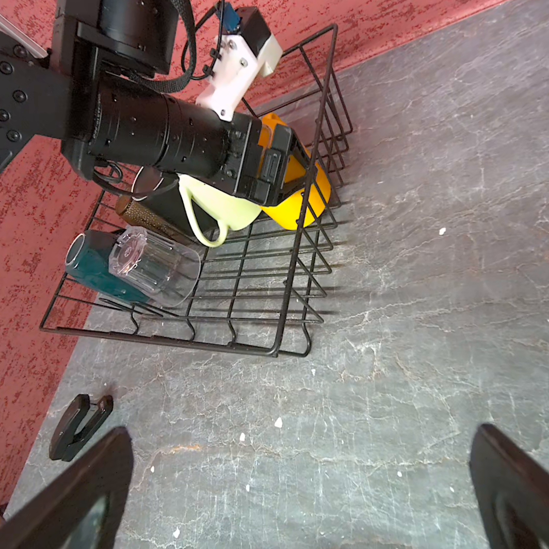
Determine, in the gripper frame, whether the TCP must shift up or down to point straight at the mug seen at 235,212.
Down.
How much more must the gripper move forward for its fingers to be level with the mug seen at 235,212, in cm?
Approximately 35.8 cm.
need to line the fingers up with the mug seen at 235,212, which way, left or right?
Left.
